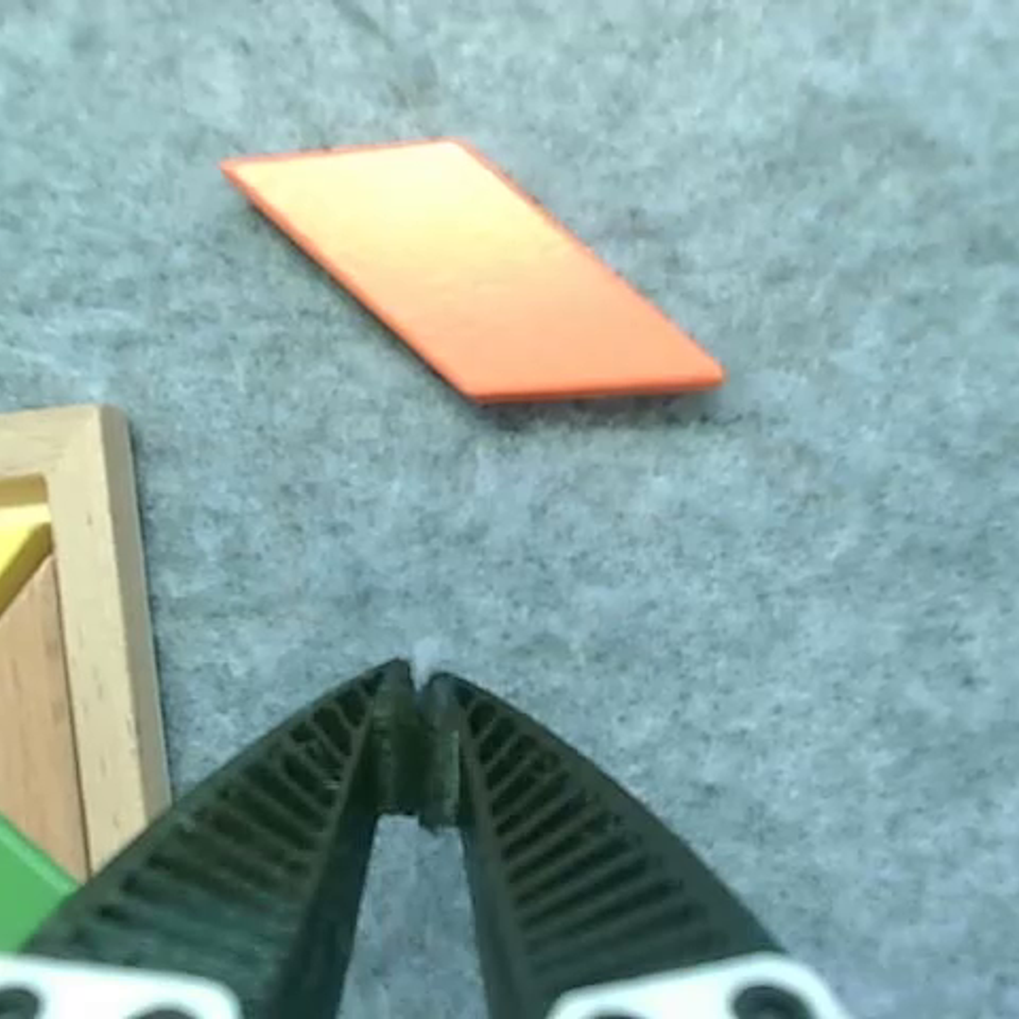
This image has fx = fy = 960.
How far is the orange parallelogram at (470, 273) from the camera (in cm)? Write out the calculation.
Actual span ≈ 2.6 cm
Edge pixels: (408, 345), (534, 201)
Span in pixels = sqrt((534 - 408)^2 + (345 - 201)^2) = 191 px
Distance = focal length * actual span / span in pixels = 960 * 2.6 / 191 = 13.1 cm
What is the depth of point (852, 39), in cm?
13.3
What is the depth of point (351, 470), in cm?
14.2
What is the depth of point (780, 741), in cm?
13.7
